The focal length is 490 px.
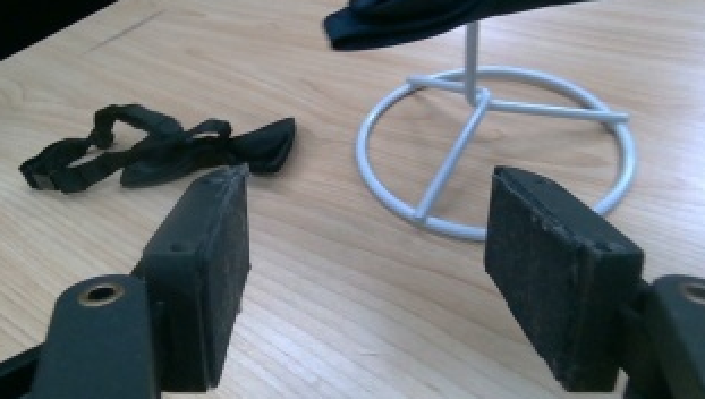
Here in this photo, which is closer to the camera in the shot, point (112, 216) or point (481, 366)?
point (481, 366)

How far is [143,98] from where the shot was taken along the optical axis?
1.102ft

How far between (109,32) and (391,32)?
366 mm

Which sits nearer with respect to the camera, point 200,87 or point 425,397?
point 425,397

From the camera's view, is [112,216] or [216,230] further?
[112,216]

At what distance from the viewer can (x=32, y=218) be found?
26.0 cm

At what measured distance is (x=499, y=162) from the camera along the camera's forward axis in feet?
0.82

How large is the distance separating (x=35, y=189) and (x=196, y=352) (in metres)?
0.26

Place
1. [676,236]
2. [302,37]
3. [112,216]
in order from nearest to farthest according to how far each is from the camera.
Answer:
1. [676,236]
2. [112,216]
3. [302,37]

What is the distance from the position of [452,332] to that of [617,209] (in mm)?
96

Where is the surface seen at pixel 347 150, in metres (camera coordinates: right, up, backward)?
(-0.003, 0.027, -0.270)

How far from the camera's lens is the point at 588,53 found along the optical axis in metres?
0.31

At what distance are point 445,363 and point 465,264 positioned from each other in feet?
0.15

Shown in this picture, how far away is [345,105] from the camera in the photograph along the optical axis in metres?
0.30

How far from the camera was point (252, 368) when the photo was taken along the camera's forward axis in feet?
0.61

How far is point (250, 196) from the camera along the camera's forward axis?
9.94 inches

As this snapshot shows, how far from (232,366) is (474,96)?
16.2 cm

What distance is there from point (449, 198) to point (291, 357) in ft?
0.34

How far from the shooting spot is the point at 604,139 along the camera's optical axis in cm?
25.2

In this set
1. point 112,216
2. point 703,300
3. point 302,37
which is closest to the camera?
point 703,300

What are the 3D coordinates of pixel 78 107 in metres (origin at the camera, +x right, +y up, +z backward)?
(-0.196, 0.065, -0.339)

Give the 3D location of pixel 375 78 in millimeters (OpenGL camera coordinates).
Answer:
(14, 79, -320)

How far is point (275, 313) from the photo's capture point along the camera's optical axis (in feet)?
0.66
